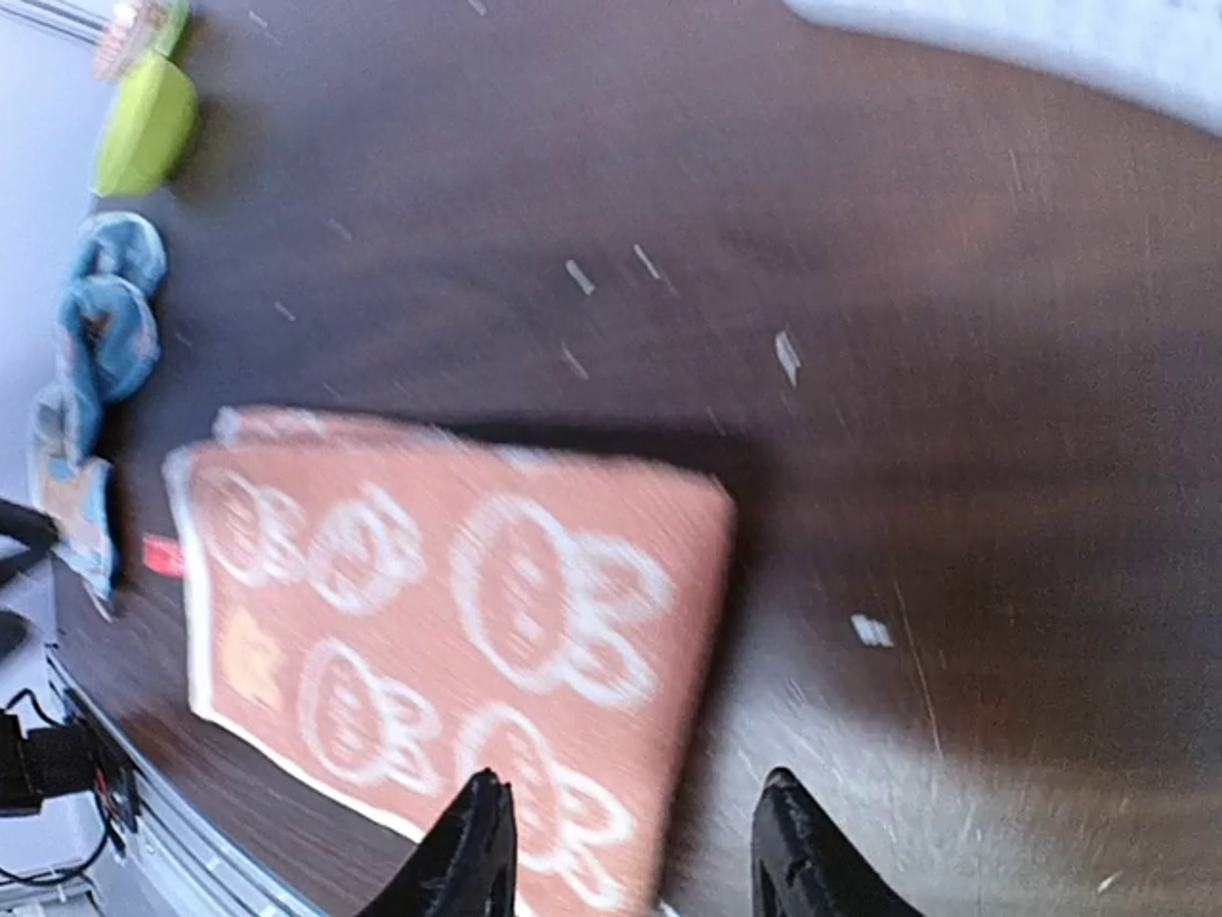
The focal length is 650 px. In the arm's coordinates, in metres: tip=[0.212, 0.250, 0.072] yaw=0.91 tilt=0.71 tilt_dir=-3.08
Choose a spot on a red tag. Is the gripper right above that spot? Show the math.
Red tag: pixel (163, 554)
Going straight down, the gripper lands at: (763, 698)
Gap right in the image: about -0.345 m
Gap up in the image: about 0.022 m
Image right, in the arm's axes = (cos(yaw), sin(yaw)) = (cos(0.91), sin(0.91)) = (0.614, 0.790)
Image up, in the arm's axes = (-sin(yaw), cos(yaw)) = (-0.790, 0.614)
Move = gap right * image right + gap up * image up = -0.345 * (0.614, 0.790) + 0.022 * (-0.790, 0.614) = (-0.229, -0.259) m
Goal = tip + move = (0.212, 0.250) + (-0.229, -0.259) = (-0.017, -0.009) m
Distance to move = sqrt((-0.229)^2 + (-0.259)^2) = 0.346 m
Lined up (within 0.02 m)? 0.346 >= 0.02, so no
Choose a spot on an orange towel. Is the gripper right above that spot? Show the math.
Orange towel: pixel (422, 606)
Going straight down, the gripper lands at: (763, 698)
Gap right in the image: about -0.097 m
Gap up in the image: about 0.020 m
Image right, in the arm's axes = (cos(yaw), sin(yaw)) = (cos(0.91), sin(0.91)) = (0.614, 0.790)
Image up, in the arm's axes = (-sin(yaw), cos(yaw)) = (-0.790, 0.614)
Move = gap right * image right + gap up * image up = -0.097 * (0.614, 0.790) + 0.020 * (-0.790, 0.614) = (-0.075, -0.064) m
Goal = tip + move = (0.212, 0.250) + (-0.075, -0.064) = (0.137, 0.186) m
Distance to move = sqrt((-0.075)^2 + (-0.064)^2) = 0.099 m
Lined up (within 0.02 m)? 0.099 >= 0.02, so no
